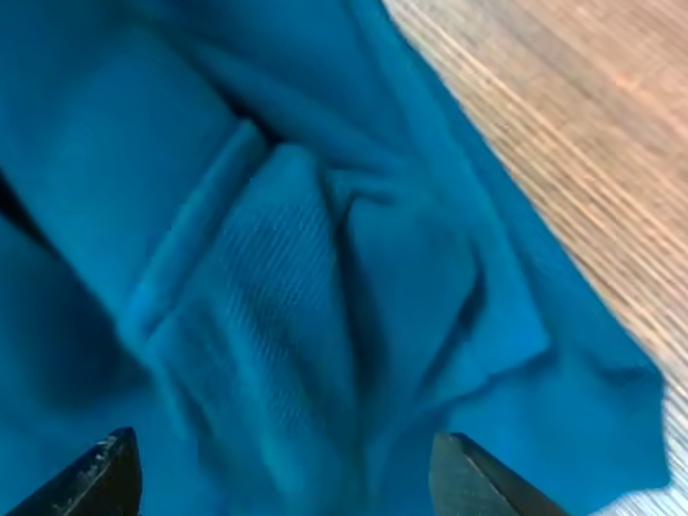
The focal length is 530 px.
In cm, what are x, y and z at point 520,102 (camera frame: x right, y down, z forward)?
(5.8, -5.2, 18.0)

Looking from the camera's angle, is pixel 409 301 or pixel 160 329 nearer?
pixel 160 329

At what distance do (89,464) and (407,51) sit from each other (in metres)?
0.158

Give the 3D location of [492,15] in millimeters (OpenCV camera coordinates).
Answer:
(49, -80, 180)

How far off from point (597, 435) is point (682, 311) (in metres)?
0.048

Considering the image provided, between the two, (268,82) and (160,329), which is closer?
(160,329)

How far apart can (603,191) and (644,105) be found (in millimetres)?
29

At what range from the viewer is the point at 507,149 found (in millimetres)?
182

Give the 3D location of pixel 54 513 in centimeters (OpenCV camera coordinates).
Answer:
(-3.5, 3.1, 6.0)

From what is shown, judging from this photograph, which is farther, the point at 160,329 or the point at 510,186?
the point at 510,186

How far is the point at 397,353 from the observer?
0.591 feet

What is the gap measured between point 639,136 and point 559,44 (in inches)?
1.52

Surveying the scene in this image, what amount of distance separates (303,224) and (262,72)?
0.064 meters

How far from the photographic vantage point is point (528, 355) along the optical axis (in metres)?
0.181

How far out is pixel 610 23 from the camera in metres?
0.174

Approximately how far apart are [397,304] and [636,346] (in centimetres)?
7.7

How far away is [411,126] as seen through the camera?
18.4cm

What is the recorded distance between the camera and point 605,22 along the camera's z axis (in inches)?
6.87

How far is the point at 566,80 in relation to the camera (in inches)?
7.00

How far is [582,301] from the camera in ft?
0.587

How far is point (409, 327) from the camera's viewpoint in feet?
0.588
